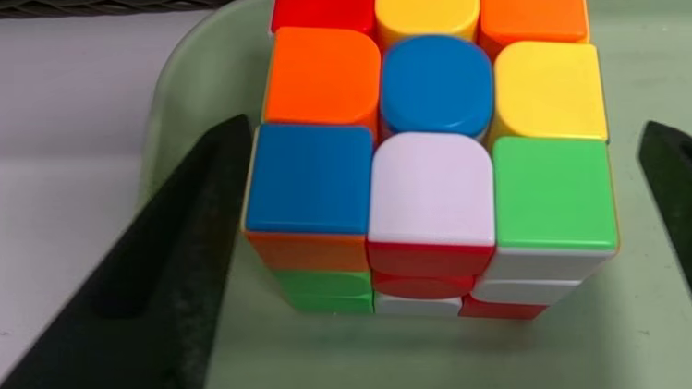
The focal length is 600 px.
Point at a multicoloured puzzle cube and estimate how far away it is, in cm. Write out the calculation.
Pixel: (432, 204)
Endpoints: (256, 136), (608, 138)
Size in the image = √((608 − 256)² + (138 − 136)²) = 352 px
True size ≈ 5.5 cm
Distance from the camera = focal length × true size ÷ size in the image = 600 × 5.5 ÷ 352 = 9.4 cm
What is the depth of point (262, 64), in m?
0.166
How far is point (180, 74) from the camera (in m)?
0.154
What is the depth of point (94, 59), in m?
0.171
